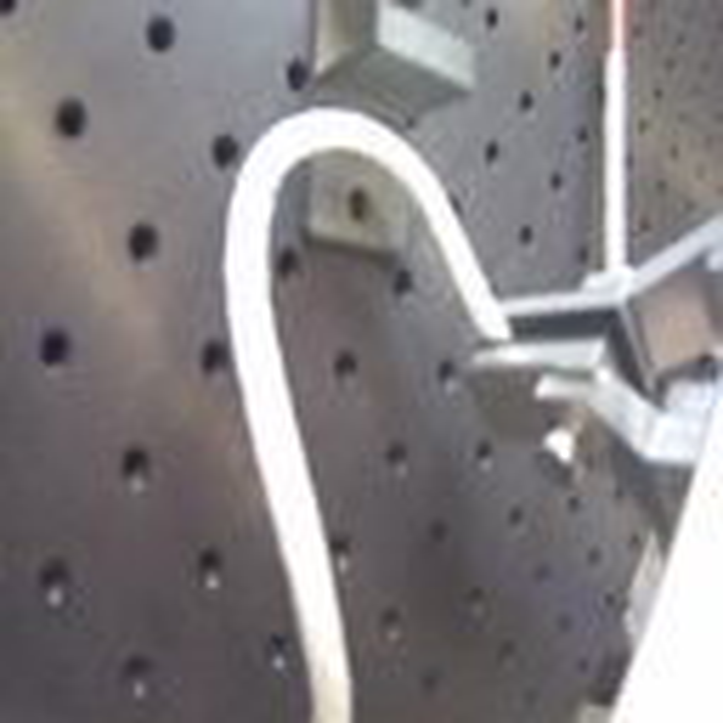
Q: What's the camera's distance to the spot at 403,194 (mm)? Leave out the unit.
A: 146
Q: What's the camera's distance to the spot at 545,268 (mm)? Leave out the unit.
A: 188
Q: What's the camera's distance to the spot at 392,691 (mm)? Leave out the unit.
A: 152
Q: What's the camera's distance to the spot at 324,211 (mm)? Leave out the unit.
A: 132
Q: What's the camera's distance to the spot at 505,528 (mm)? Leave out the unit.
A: 178
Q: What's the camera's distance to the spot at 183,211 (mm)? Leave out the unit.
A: 116
